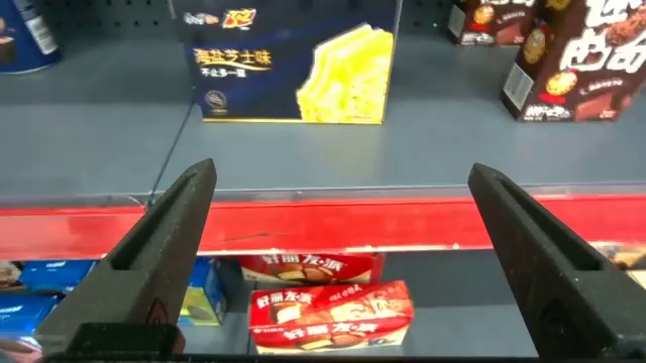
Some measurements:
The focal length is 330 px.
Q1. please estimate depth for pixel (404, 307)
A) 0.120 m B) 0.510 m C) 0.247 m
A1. B

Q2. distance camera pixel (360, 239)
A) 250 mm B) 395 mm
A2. A

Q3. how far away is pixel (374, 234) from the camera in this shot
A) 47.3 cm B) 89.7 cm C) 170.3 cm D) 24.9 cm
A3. D

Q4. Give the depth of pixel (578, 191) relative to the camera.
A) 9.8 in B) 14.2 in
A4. A

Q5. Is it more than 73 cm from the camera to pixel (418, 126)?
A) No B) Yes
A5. A

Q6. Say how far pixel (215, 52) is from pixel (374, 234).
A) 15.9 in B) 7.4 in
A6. B

